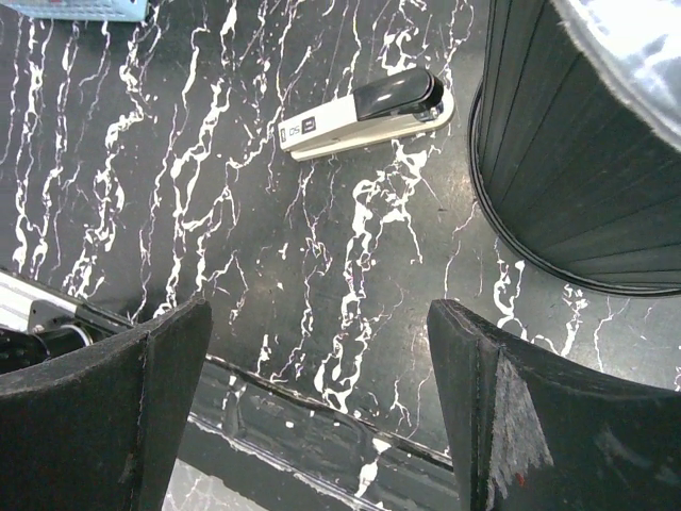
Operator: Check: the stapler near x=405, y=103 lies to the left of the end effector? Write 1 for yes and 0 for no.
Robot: 0
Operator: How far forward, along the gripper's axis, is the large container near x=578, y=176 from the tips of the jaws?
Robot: About 1.4 centimetres
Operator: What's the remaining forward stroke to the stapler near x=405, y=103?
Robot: About 20.1 centimetres
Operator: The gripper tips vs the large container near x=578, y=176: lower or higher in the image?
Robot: Lower
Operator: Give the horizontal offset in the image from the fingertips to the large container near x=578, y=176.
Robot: Right 7.9 centimetres
